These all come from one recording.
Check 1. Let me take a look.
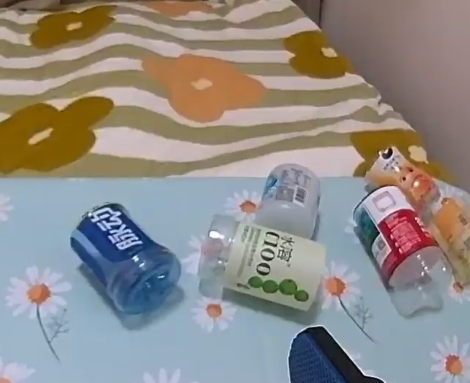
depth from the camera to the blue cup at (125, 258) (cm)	34.8
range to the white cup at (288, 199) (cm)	43.4
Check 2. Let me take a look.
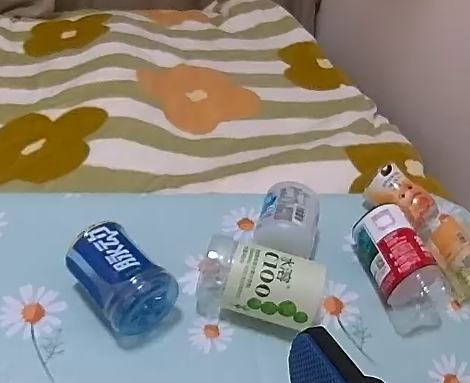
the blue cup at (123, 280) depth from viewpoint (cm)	33.9
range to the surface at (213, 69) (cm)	113.7
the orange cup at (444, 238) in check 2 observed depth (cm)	47.3
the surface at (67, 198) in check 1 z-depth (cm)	46.8
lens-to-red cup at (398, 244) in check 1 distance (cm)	42.7
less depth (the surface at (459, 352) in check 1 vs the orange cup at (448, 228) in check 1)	surface at (459, 352) in check 1
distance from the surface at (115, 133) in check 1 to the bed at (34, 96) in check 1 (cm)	27.6
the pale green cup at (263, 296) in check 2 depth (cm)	36.8
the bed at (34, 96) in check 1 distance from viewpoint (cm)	92.9
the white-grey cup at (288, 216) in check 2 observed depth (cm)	42.9
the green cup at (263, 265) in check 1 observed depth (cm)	37.6
